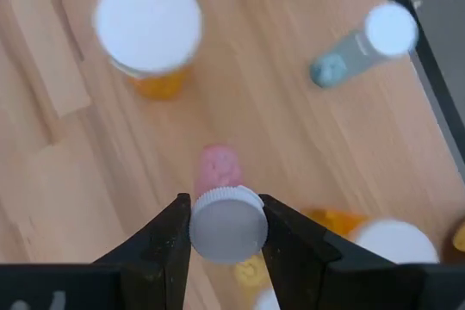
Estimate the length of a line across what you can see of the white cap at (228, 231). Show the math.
True size ≈ 2.4 cm
Edges: (228, 187), (228, 263)
Size in pixels = 263 - 187 = 76 px
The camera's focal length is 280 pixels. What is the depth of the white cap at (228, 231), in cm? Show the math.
Distance = focal length · true size / size in pixels = 280 · 2.4 / 76 = 8.8 cm
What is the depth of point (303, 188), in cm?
18.8
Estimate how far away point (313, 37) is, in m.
0.192
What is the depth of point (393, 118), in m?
0.194
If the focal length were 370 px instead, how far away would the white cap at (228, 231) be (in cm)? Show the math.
Distance = focal length · true size / size in pixels = 370 · 2.4 / 76 = 11.7 cm
